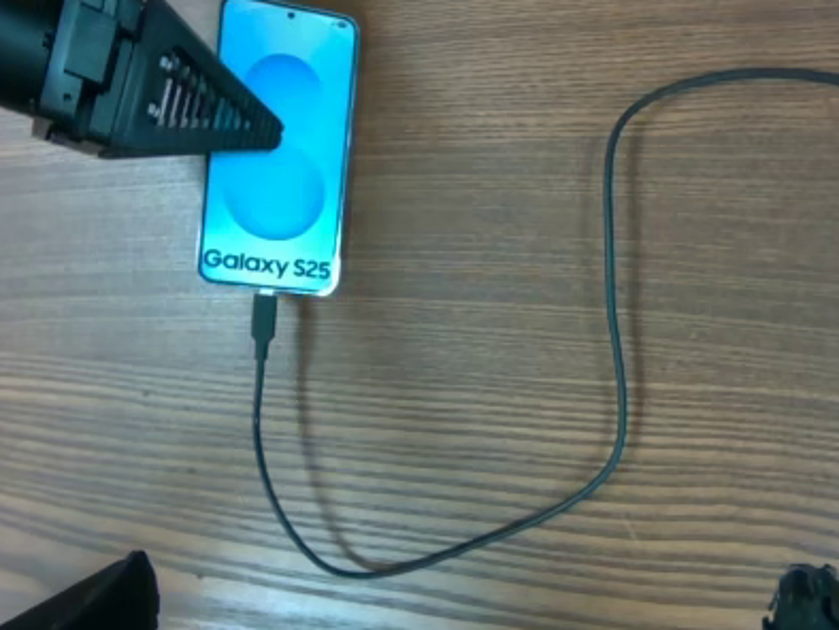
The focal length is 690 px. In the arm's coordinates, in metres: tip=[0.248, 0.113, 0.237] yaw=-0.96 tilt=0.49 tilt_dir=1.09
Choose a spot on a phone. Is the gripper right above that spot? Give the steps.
Phone: at (286, 45)
Spot straight below the gripper: (591, 417)
Gap right in the image ≈ -0.152 m
Gap up in the image ≈ 0.186 m
Image right, in the arm's axes = (cos(yaw), sin(yaw)) = (cos(-0.96), sin(-0.96)) = (0.574, -0.819)
Image up, in the arm's axes = (-sin(yaw), cos(yaw)) = (0.819, 0.574)
Move = gap right · image right + gap up · image up = -0.152 · (0.574, -0.819) + 0.186 · (0.819, 0.574) = (0.065, 0.231) m
Goal = tip + move = (0.248, 0.113) + (0.065, 0.231) = (0.313, 0.344) m
Distance to move = √(0.065² + 0.231²) = 0.240 m
Lined up (within 0.02 m)? 0.240 ≥ 0.02, so no
